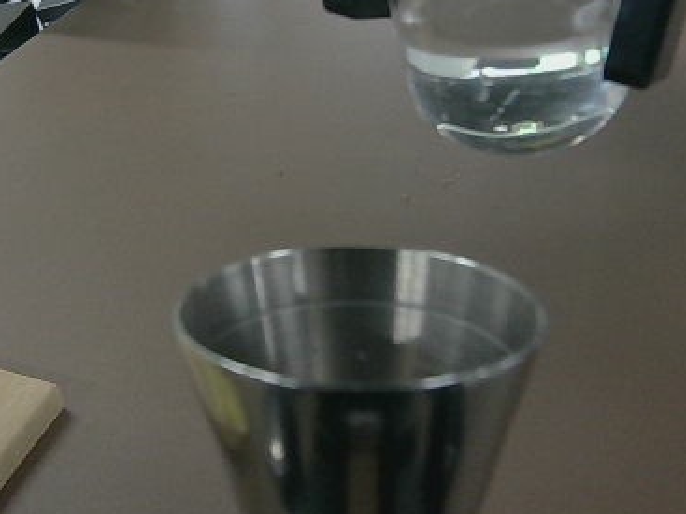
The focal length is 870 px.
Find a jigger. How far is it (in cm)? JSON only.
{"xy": [419, 348], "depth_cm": 12.9}
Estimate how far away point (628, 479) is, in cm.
38.1
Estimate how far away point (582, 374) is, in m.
0.434
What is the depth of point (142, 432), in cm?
43.1
